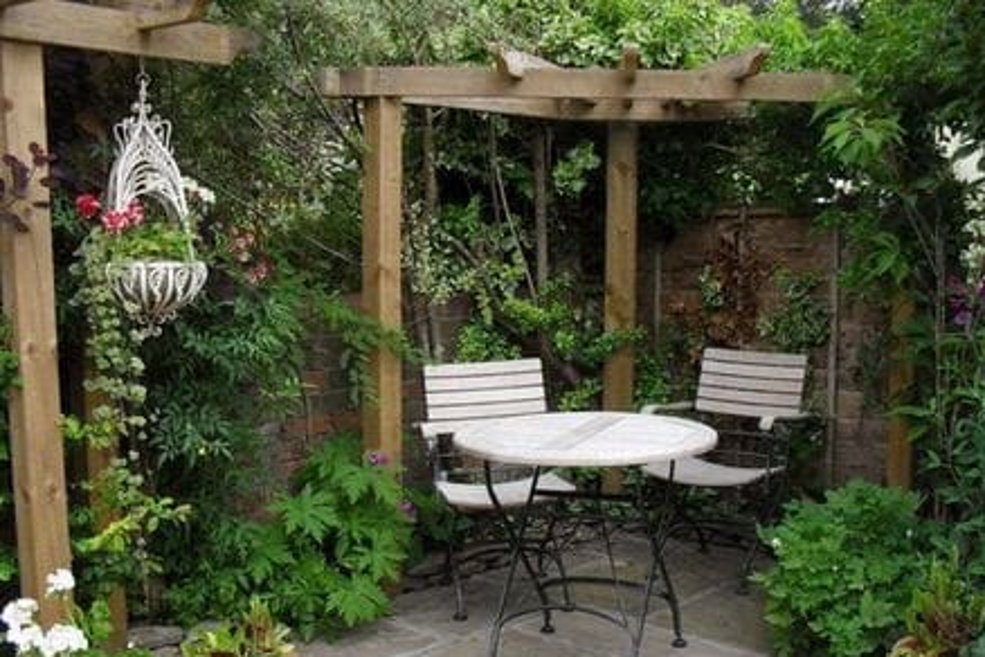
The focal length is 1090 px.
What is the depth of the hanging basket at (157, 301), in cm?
297.3
